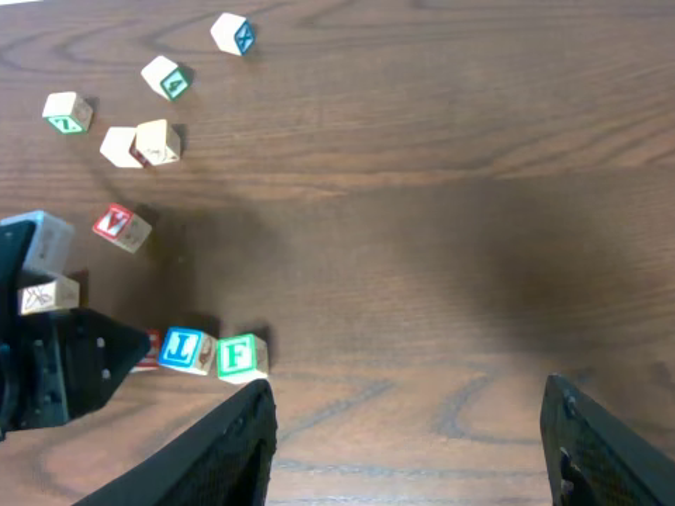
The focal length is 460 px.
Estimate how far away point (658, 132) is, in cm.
43.6
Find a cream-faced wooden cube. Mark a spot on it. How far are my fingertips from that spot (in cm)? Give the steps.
Where the fingertips would meet: pixel (398, 418), depth ≈ 9.5 cm
Cream-faced wooden cube: pixel (68, 113), depth ≈ 47.0 cm
Ahead = object depth − fingertip depth = 47.0 − 9.5 = 37.5 cm
Right of the fingertips ≈ -34.4 cm
Down from the fingertips ≈ -17.8 cm
Straight-line distance = √(ahead² + right² + down²) = √(37.5² + (-34.4)² + (-17.8)²) = 53.9 cm
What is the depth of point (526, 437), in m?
0.339
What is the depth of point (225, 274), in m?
0.413
